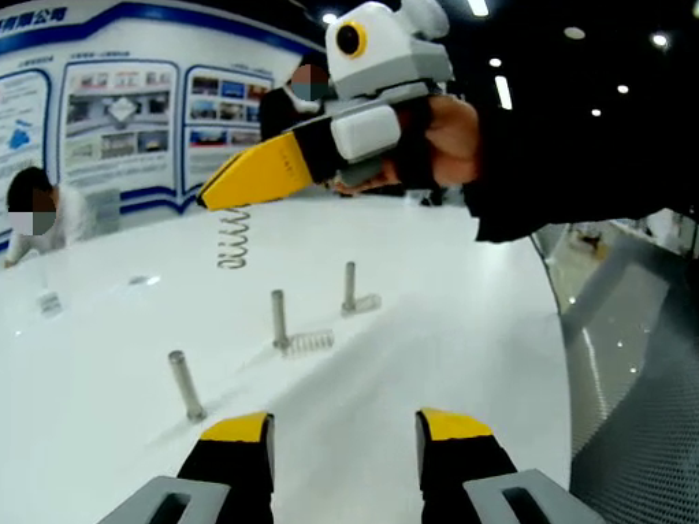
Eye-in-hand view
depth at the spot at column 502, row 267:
548 mm
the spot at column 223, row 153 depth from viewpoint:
2226 mm
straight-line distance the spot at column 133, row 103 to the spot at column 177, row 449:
2287 mm
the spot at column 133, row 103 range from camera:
1406 mm
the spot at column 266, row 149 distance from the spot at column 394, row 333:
242 mm
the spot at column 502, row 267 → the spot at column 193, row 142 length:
2312 mm
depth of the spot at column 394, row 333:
304 mm
